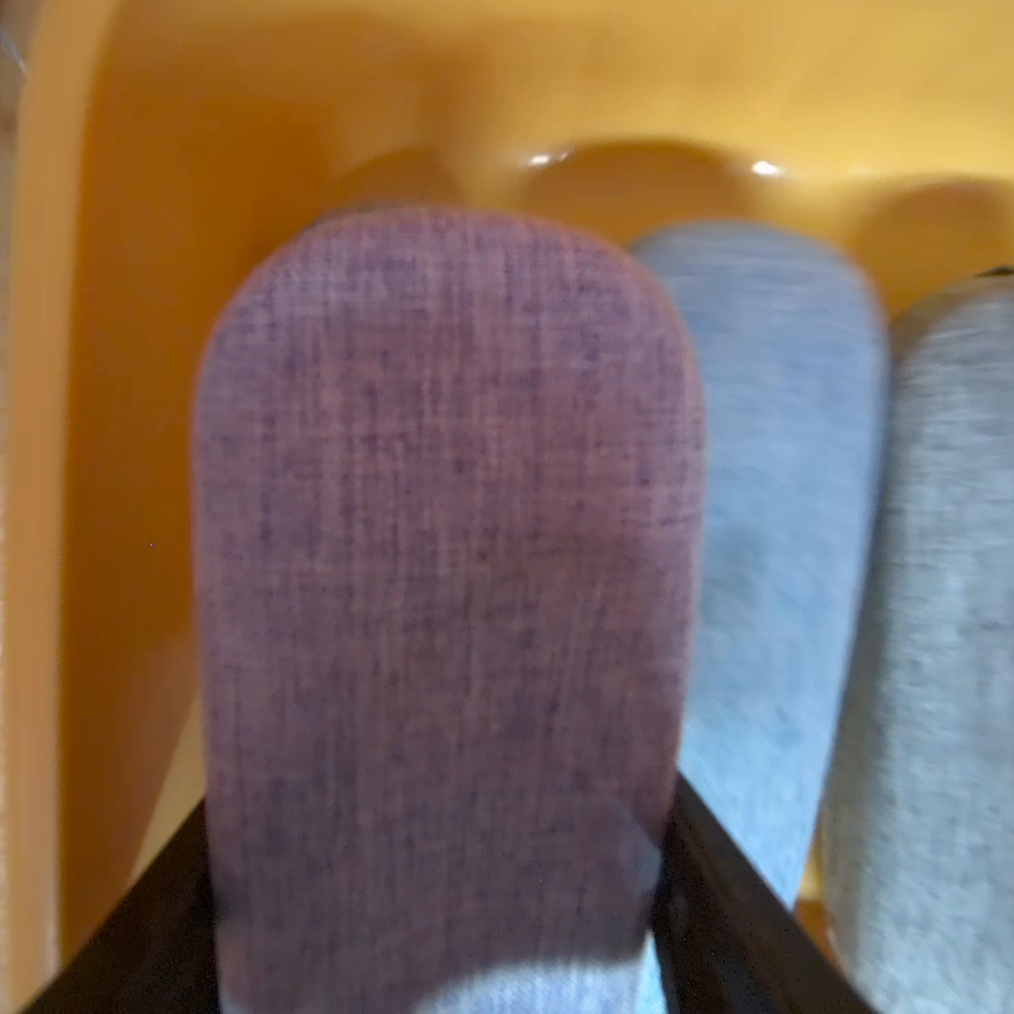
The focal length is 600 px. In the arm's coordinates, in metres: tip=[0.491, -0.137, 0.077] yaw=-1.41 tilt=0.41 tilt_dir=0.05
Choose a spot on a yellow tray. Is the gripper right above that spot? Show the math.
Yellow tray: pixel (595, 63)
Where the gripper would land: (439, 804)
Gap right in the image ≈ 0.030 m
Gap up in the image ≈ 0.118 m
Image right, in the arm's axes = (cos(yaw), sin(yaw)) = (cos(-1.41), sin(-1.41)) = (0.160, -0.987)
Image up, in the arm's axes = (-sin(yaw), cos(yaw)) = (0.987, 0.160)
Move = gap right · image right + gap up · image up = 0.030 · (0.160, -0.987) + 0.118 · (0.987, 0.160) = (0.121, -0.011) m
Target = tip + move = (0.491, -0.137) + (0.121, -0.011) = (0.612, -0.148) m
Length of the move = √(0.121² + (-0.011)²) = 0.121 m
Lined up (within 0.02 m)? 0.121 ≥ 0.02, so no
